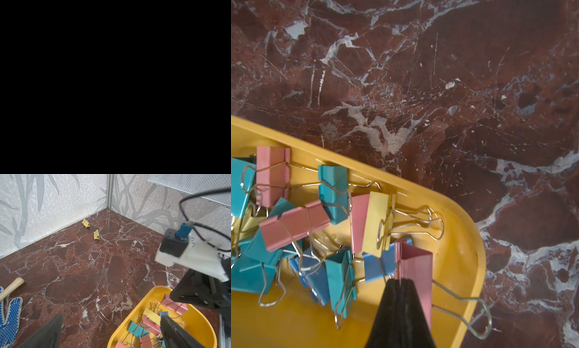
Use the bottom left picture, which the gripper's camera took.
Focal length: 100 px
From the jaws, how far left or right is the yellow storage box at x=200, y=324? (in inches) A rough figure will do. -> Right: 9 inches
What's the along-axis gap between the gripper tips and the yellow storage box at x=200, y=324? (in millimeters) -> 101 millimeters
